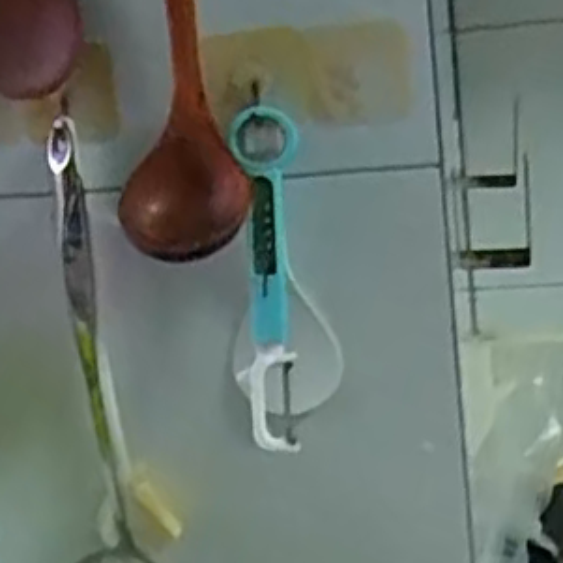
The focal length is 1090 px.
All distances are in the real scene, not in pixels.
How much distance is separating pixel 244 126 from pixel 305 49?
5.8 centimetres

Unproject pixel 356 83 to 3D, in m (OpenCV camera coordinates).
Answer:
(0.044, -0.116, 0.630)

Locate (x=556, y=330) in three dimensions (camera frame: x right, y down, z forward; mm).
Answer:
(313, 55, 1247)

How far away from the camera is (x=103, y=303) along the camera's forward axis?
70.5 centimetres

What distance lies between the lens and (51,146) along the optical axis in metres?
0.659

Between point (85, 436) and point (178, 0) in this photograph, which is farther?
point (85, 436)

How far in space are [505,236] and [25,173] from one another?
1.648 ft

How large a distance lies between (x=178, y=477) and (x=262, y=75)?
11.21 inches

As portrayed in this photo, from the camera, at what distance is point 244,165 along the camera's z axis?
0.646 m

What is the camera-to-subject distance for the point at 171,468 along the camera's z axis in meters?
0.754

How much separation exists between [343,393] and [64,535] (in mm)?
217

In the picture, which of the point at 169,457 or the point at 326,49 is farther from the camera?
the point at 169,457

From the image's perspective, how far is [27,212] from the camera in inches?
27.17

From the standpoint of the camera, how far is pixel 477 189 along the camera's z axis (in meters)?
0.991

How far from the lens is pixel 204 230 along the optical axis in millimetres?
632

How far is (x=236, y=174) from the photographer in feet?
2.031

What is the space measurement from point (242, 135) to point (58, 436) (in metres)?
0.255

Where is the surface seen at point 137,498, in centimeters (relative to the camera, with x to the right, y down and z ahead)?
(-9.4, 14.1, 72.6)

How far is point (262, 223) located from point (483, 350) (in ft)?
2.259

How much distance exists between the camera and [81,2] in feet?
2.136

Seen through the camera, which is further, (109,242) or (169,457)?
(169,457)
